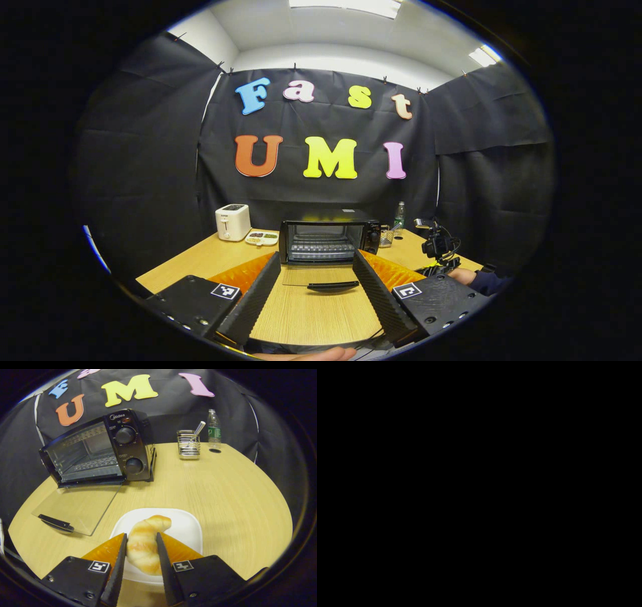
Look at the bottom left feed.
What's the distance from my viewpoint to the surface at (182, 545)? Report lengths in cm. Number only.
10.4
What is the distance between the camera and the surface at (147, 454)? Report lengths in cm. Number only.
22.2
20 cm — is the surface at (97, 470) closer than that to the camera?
no
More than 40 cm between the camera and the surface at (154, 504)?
no
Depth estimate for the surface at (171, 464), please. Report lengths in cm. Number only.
34.0
